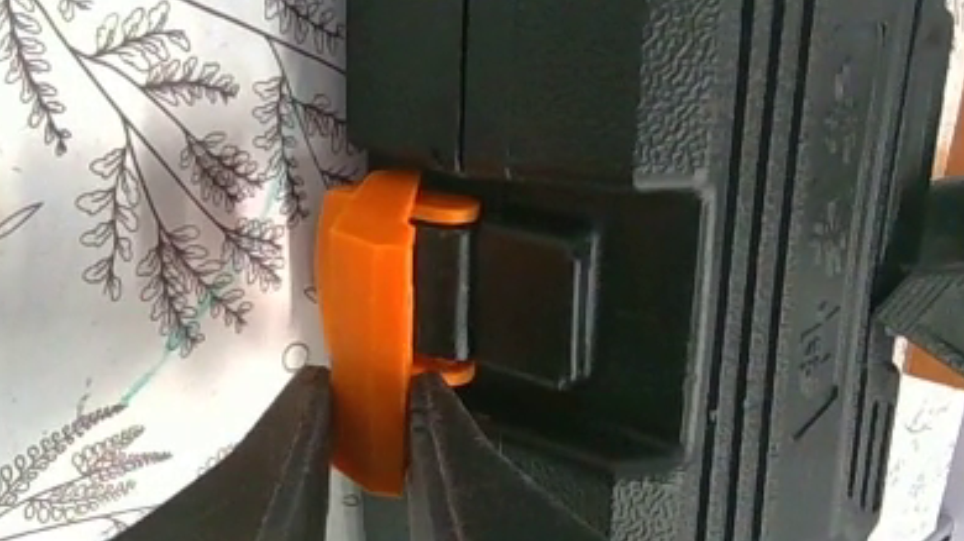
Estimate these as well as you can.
(1) Give the distance from the end effector fingertips to the orange latch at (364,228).
Solution: 1.0 in.
